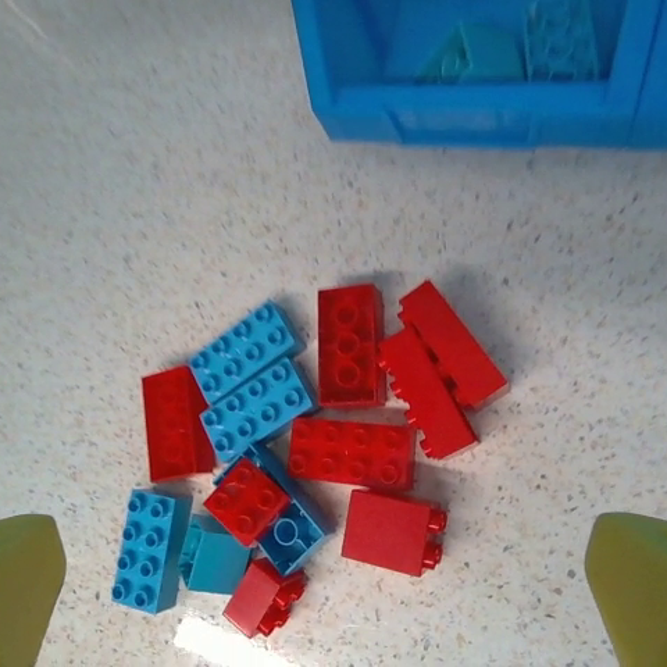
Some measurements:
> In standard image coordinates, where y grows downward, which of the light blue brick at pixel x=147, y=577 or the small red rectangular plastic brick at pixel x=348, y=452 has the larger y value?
The light blue brick
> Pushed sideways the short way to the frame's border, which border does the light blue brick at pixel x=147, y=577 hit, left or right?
Left
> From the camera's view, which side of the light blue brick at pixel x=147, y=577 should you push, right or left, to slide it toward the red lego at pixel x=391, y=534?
Left
